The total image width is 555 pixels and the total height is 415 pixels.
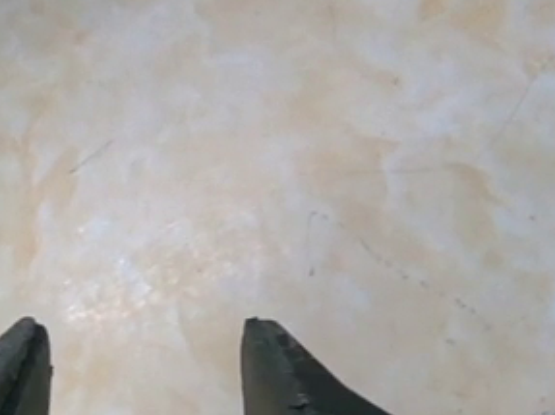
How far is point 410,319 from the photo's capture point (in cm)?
26.8

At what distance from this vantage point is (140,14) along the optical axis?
0.339 meters

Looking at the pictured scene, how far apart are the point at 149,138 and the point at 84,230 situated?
0.142 ft

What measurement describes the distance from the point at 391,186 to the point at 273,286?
0.053 metres

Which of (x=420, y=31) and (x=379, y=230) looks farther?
(x=420, y=31)

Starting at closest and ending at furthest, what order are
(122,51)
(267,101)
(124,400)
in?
(124,400) → (267,101) → (122,51)

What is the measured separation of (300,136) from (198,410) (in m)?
0.103

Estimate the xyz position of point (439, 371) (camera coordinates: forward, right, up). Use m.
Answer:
(0.260, 0.048, -0.050)

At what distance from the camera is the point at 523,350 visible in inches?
10.20

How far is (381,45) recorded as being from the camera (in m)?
0.315

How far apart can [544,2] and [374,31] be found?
6.0 cm

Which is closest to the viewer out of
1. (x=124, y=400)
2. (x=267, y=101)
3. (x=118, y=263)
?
(x=124, y=400)

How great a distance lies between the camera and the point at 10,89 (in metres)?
0.333

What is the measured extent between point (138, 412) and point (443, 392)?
9.5 centimetres

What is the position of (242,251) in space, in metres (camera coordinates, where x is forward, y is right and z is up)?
(0.286, -0.013, -0.015)

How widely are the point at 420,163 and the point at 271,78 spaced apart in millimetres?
65

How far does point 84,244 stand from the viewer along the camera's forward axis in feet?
0.970

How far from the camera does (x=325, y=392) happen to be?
0.107 metres

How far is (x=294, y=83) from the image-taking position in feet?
1.027

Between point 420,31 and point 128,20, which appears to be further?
point 128,20

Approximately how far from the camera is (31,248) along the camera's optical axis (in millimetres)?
298

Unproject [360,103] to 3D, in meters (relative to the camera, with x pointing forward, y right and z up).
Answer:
(0.306, 0.029, 0.037)

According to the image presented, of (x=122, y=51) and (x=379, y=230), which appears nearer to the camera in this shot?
(x=379, y=230)
